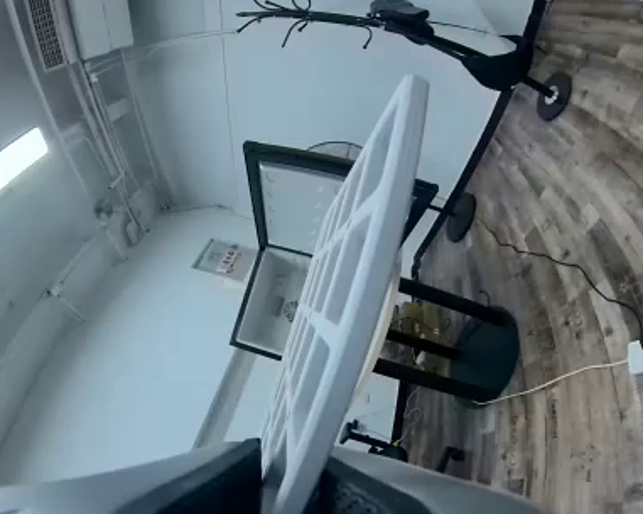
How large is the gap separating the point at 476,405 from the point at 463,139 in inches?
73.66

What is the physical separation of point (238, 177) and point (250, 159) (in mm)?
2060

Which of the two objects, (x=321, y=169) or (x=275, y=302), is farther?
(x=275, y=302)

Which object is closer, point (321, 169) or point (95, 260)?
point (321, 169)

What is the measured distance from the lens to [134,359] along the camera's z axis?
4.965 feet

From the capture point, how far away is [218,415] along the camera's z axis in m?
1.414

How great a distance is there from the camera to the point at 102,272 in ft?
6.271

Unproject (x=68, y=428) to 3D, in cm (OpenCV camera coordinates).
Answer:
(-184.6, 116.1, 101.5)

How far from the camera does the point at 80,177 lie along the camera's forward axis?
4.953 ft

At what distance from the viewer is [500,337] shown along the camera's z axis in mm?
1131

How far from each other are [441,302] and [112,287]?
102.07 inches

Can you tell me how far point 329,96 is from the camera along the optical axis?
1839 mm

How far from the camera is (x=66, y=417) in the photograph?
106.7cm

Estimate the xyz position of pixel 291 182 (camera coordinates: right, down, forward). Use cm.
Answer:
(-7.2, -18.7, 64.9)

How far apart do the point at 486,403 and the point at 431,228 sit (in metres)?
1.743

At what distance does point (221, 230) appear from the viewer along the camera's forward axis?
8.500 feet

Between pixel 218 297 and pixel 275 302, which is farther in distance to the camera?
pixel 218 297
